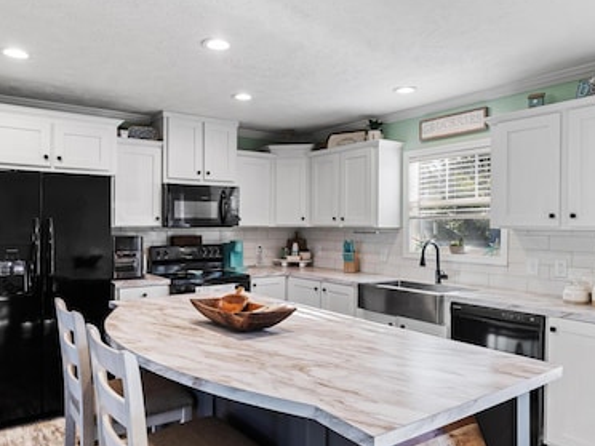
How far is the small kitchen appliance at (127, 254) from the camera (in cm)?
421.3
